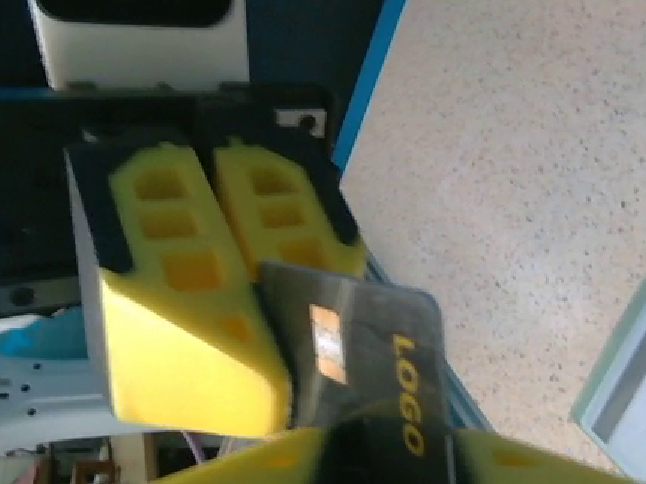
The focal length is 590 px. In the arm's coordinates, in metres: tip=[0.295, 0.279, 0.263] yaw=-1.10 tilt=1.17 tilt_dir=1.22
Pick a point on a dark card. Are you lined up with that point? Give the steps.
Dark card: at (378, 376)
Going straight down, the gripper lands at: (391, 456)
Offset right in the image ~ 0.015 m, ignoring height (the point only appears left of the landing spot because of the viewpoint)
Offset up in the image ~ 0.012 m
Image right, in the arm's axes = (cos(yaw), sin(yaw)) = (cos(-1.10), sin(-1.10)) = (0.454, -0.891)
Image up, in the arm's axes = (-sin(yaw), cos(yaw)) = (0.891, 0.454)
Move = offset right * image right + offset up * image up = 0.015 * (0.454, -0.891) + 0.012 * (0.891, 0.454) = (0.018, -0.008) m
New position = tip + move = (0.295, 0.279) + (0.018, -0.008) = (0.313, 0.271) m
Distance to move = sqrt(0.018**2 + (-0.008)**2) = 0.01970 m
Lined up (within 0.02 m)? 0.01970 < 0.02, so yes
